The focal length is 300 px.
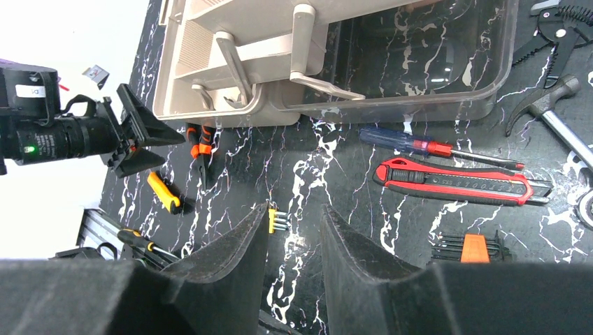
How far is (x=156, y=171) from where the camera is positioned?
0.622m

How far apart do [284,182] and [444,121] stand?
217 mm

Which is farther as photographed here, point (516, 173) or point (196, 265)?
point (516, 173)

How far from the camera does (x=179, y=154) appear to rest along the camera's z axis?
588 millimetres

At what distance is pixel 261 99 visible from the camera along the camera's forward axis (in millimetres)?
334

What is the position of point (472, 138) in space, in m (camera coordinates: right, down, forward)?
(0.178, -0.033, 0.306)

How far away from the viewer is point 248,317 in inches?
3.22

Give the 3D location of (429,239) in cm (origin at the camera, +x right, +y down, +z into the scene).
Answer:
(13.7, 7.1, 31.4)

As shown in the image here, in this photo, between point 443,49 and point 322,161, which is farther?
point 322,161

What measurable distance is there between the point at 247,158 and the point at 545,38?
385 mm

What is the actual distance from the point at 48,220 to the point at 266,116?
675 mm

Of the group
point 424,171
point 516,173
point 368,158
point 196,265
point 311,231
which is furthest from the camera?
point 311,231

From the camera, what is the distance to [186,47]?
13.23 inches

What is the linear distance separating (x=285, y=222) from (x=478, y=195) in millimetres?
235

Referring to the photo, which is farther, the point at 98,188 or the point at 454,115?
the point at 98,188

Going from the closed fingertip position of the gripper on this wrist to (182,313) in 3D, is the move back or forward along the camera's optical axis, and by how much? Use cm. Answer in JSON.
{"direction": "back", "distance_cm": 10.5}

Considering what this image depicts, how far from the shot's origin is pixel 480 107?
246 mm

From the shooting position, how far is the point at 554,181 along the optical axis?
0.865ft

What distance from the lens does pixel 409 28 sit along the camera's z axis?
0.361 meters

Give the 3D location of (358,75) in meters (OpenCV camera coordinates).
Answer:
(0.079, -0.124, 0.391)

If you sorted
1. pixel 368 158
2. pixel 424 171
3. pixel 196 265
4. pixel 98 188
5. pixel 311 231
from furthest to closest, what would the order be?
pixel 98 188 → pixel 311 231 → pixel 368 158 → pixel 424 171 → pixel 196 265

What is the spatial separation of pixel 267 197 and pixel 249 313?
0.364 meters

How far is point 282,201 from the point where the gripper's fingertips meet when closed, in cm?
28.1

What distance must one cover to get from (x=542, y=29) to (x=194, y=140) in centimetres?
49.9

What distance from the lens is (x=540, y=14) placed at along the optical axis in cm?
28.4

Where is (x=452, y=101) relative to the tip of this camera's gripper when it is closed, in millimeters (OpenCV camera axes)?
(124, -69, 76)

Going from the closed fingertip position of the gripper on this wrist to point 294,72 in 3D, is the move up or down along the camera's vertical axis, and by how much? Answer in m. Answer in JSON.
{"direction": "up", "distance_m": 0.101}
